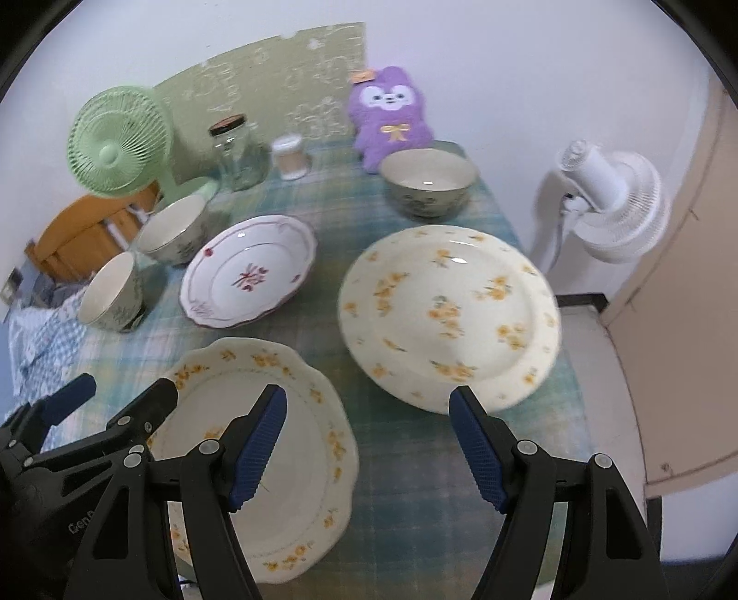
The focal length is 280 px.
| the surface at <187, 111> observed depth (millimeters) | 403 |
| camera range to the surface at <244, 311> (millimeters) | 292 |
| the surface at <187, 111>–the surface at <551, 326> distance (millimeters) | 742 |
| extra camera distance the surface at <274, 146> compared to the surface at <551, 326> (millimeters) | 192 |
| the surface at <244, 311> ↔ the surface at <274, 146> distance (millimeters) | 314 |
